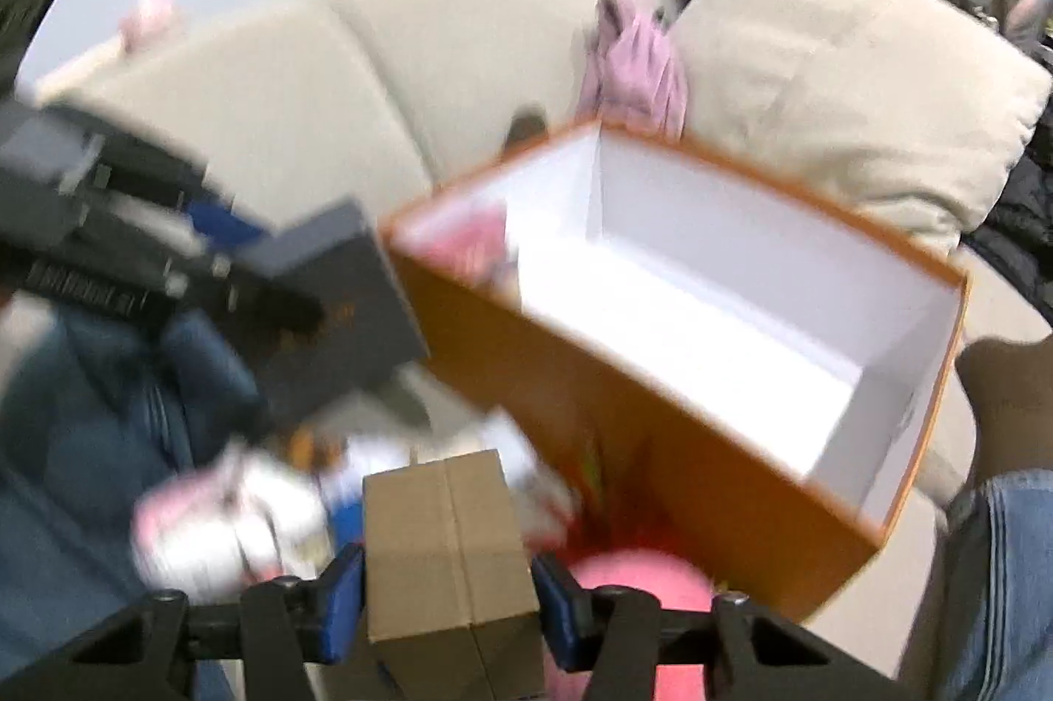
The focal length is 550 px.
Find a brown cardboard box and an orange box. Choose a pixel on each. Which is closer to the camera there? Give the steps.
Brown cardboard box: pixel (451, 594), depth: about 10.9 cm
Orange box: pixel (750, 346), depth: about 34.5 cm
Depths: 10.9 < 34.5
Closer: brown cardboard box
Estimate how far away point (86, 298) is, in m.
0.145
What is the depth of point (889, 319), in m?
0.266
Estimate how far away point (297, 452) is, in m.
0.279
